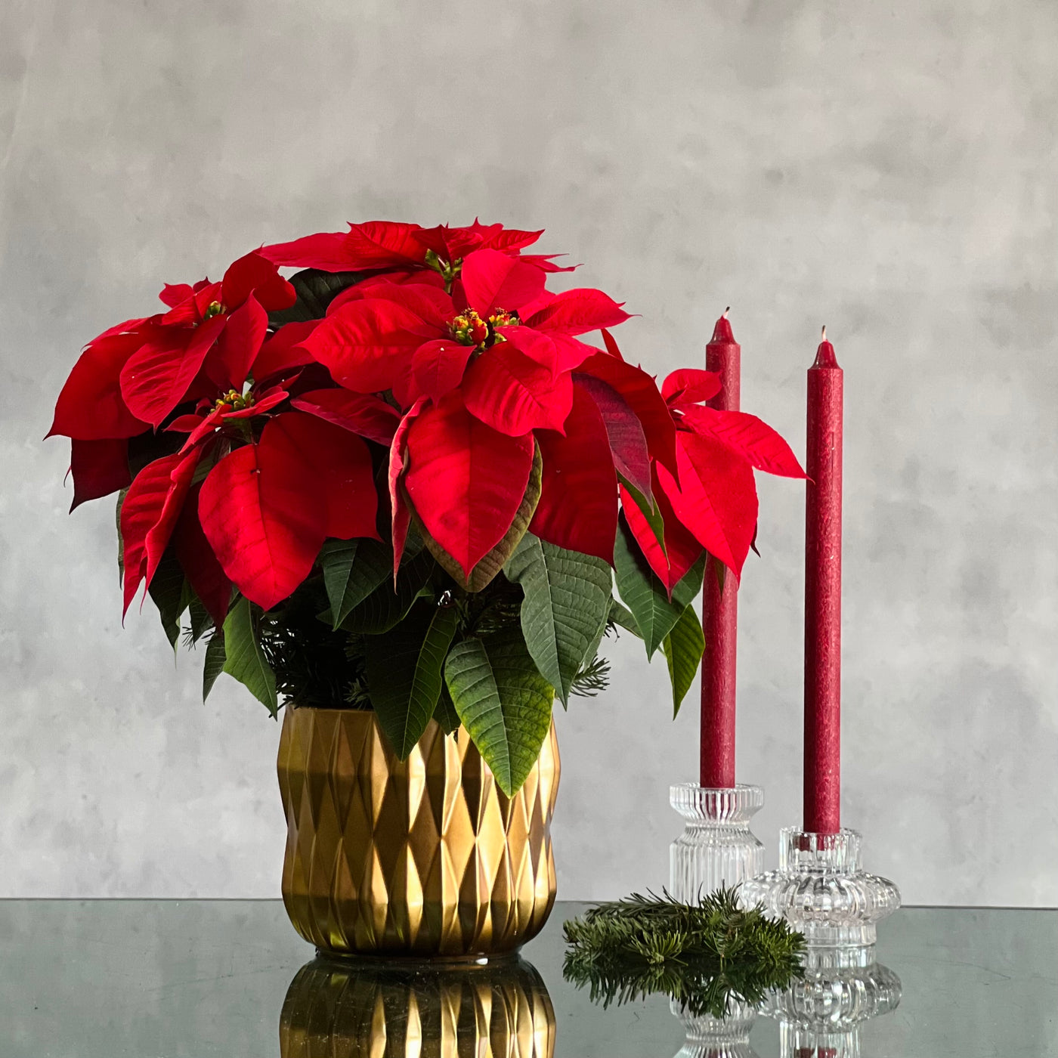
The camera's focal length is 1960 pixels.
distance camera the poinsettia plant
Give it in centimetres.
96.0 centimeters
Can you measure the clear glass candle holder near column 823, row 889 to the poinsettia plant near column 410, row 481 (centimetres)?
37.8 centimeters
What's the camera depth reading for the clear glass candle holder near column 823, row 889 (centimetres)?
114.9 centimeters
How much distance separates the camera from the red taper candle near column 821, row 598 (centimetres)?
116.2 centimeters
Would the gold ceramic pot near column 410, row 840 be more than 50 centimeters from the camera in this shot?
yes
